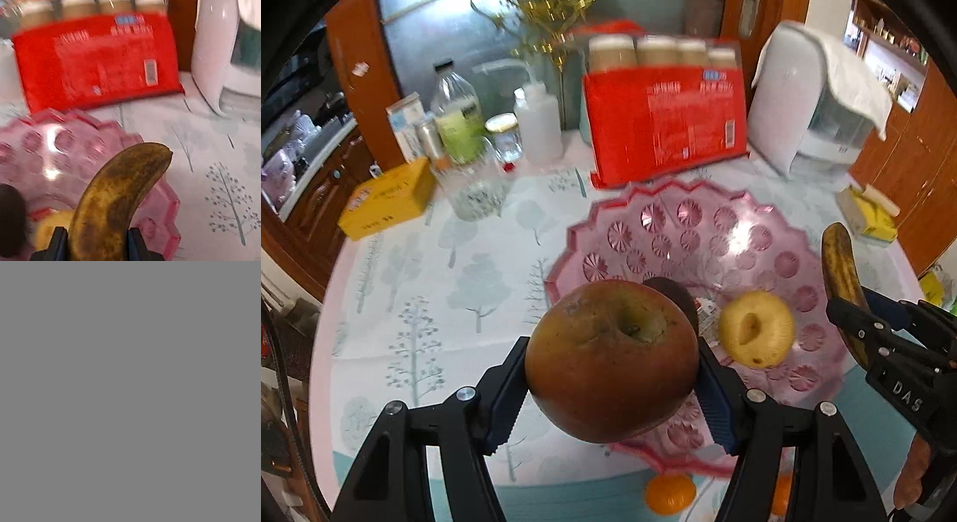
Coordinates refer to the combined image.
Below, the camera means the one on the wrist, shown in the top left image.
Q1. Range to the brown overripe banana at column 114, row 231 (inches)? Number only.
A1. 4.0

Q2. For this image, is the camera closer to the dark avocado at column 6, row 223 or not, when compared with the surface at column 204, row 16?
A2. Yes

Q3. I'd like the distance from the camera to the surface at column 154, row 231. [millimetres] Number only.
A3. 188

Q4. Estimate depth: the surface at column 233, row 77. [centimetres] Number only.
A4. 33.7

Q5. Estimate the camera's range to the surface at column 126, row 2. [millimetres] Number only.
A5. 347

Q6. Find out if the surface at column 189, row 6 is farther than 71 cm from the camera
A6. No

